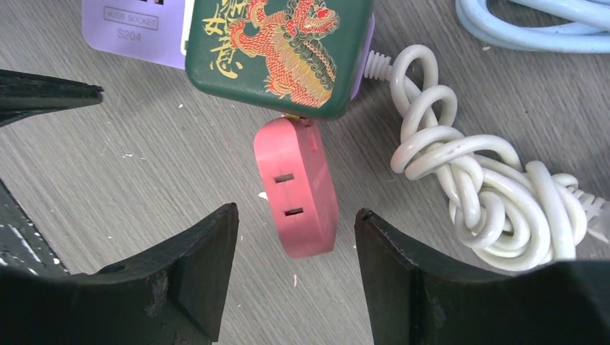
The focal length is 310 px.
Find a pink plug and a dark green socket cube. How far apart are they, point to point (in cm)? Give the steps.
Pink plug: at (288, 149), depth ≈ 10.7 cm
Dark green socket cube: at (274, 52), depth ≈ 9.8 cm
Difference in the image plane ≈ 3.0 cm
Depth difference = 10.7 − 9.8 = 0.9 cm
Straight-line distance = √(difference in the image plane² + depth difference²) = √(3.0² + 0.9²) = 3.1 cm
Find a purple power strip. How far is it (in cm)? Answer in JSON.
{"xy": [132, 28], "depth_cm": 16.8}
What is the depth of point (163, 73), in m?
0.203
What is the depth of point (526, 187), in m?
0.153
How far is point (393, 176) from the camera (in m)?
0.192
